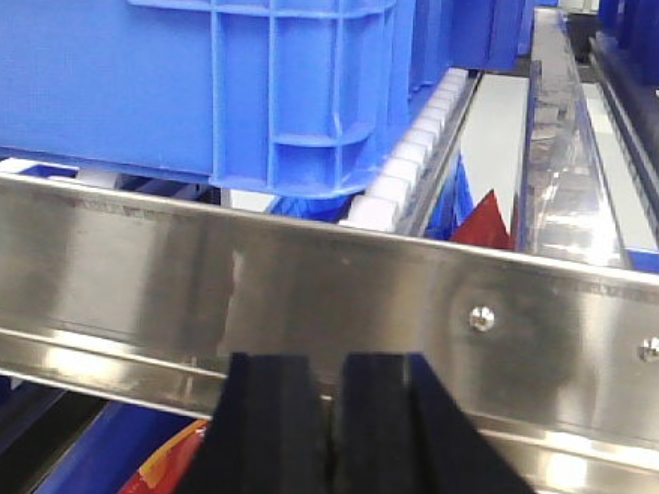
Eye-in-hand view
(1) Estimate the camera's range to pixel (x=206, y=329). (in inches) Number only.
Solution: 11.4
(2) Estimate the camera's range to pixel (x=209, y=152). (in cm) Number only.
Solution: 34.8
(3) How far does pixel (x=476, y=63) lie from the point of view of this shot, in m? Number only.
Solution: 0.727
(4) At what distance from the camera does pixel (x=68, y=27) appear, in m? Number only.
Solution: 0.338
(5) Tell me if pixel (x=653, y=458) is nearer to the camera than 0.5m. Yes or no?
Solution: Yes
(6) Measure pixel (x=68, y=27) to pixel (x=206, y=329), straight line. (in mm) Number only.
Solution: 160
